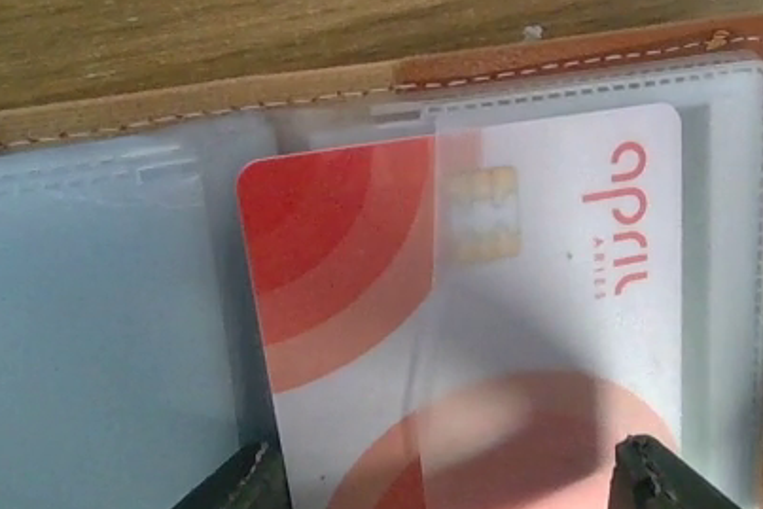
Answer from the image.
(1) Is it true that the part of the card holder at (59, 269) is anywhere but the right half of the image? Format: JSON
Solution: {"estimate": "yes"}
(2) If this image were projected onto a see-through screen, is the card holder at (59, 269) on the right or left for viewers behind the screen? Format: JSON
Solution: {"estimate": "right"}
